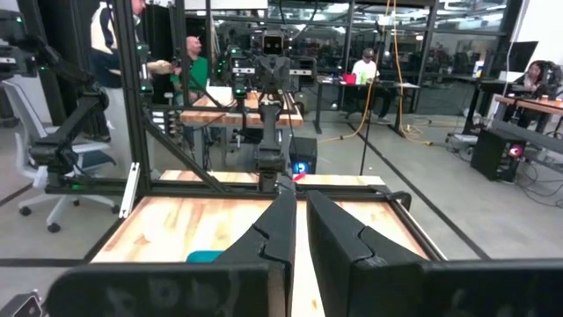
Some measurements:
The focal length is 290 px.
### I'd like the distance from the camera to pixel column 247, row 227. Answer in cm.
70.7 centimeters

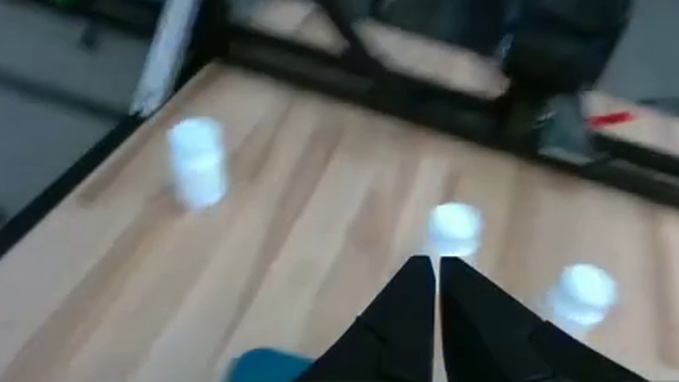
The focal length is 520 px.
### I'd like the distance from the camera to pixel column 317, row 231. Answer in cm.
45.7 centimeters

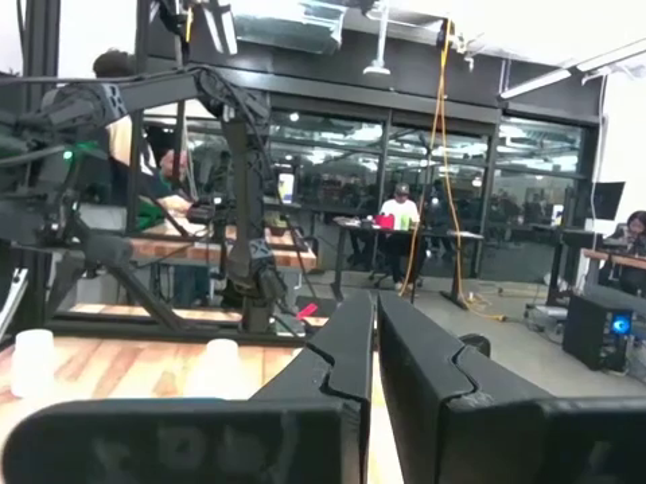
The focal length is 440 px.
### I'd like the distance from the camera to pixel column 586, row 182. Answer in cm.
471.1 centimeters

